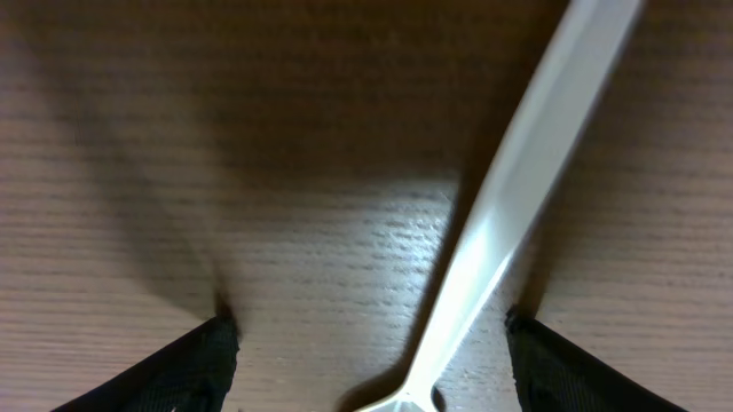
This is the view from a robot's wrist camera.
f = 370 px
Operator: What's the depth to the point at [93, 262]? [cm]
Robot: About 8.4 centimeters
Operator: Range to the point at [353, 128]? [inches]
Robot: About 2.6 inches
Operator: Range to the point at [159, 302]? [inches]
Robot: About 3.6 inches
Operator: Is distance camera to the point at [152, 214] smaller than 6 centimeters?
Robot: Nope
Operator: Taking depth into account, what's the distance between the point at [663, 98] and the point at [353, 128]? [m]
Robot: About 0.052 meters
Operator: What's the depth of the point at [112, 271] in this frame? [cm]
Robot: About 8.5 centimeters
